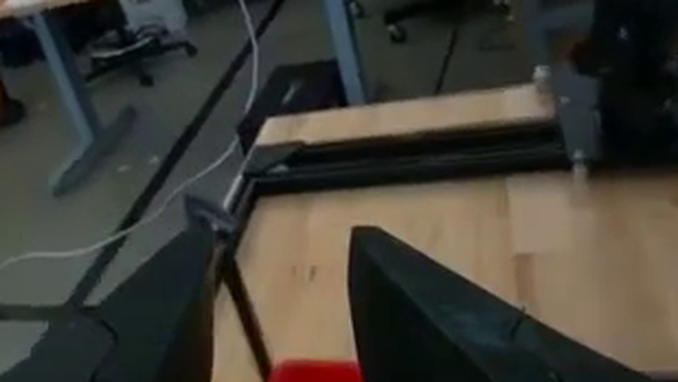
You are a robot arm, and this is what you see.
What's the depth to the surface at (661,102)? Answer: Approximately 65.1 centimeters.
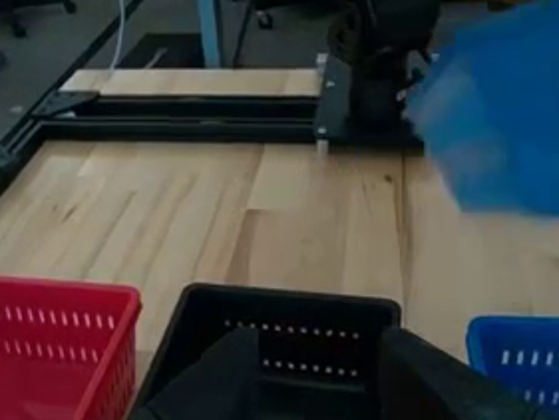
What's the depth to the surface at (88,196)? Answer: Approximately 62.5 centimeters.
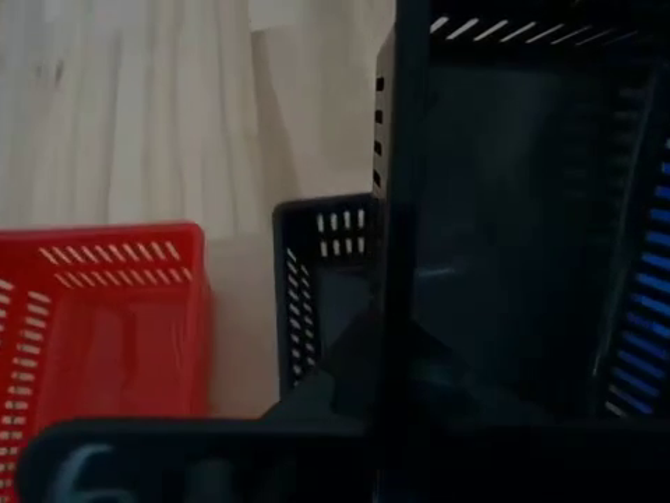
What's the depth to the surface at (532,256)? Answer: Approximately 17.0 centimeters.
